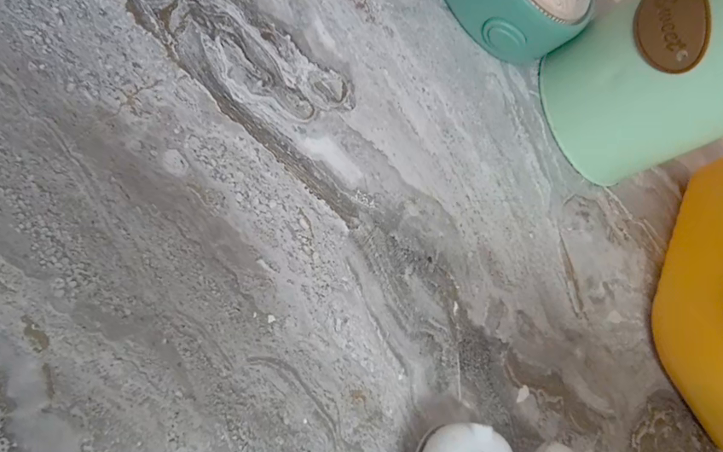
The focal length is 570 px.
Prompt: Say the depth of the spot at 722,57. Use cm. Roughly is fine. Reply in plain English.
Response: It's about 33 centimetres away.

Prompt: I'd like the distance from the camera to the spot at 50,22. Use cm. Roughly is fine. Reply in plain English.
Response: Roughly 21 centimetres from the viewpoint.

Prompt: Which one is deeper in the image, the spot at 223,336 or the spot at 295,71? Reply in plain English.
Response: The spot at 295,71 is the farther one.

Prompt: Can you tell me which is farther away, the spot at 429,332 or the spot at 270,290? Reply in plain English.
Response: That would be the spot at 429,332.

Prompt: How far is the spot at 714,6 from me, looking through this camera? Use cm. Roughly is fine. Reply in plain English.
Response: It's roughly 33 centimetres from the lens.

